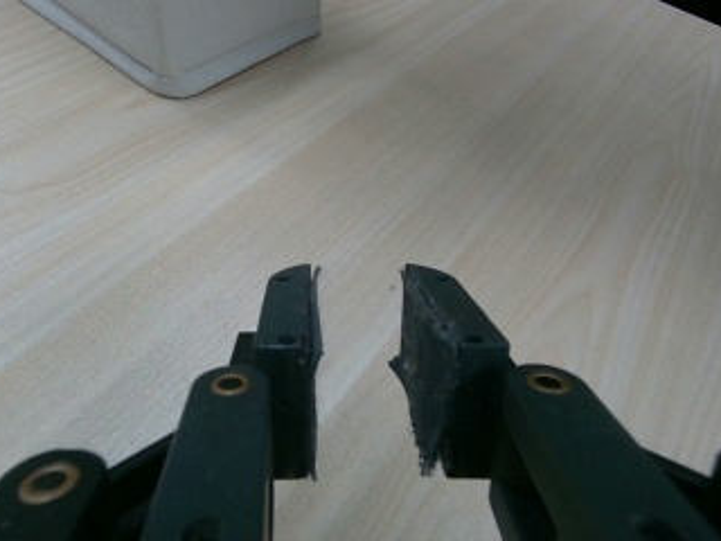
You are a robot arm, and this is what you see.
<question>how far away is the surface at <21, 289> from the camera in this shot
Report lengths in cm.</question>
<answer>14.6 centimeters</answer>
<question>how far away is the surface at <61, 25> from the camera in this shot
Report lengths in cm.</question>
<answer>22.1 centimeters</answer>
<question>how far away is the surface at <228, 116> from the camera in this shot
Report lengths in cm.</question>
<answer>21.4 centimeters</answer>
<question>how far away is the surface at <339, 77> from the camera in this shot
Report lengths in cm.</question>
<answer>24.8 centimeters</answer>
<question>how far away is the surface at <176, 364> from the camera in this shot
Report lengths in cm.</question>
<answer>14.3 centimeters</answer>
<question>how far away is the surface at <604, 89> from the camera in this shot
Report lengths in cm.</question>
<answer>29.3 centimeters</answer>
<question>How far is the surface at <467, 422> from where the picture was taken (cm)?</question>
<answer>7.9 centimeters</answer>
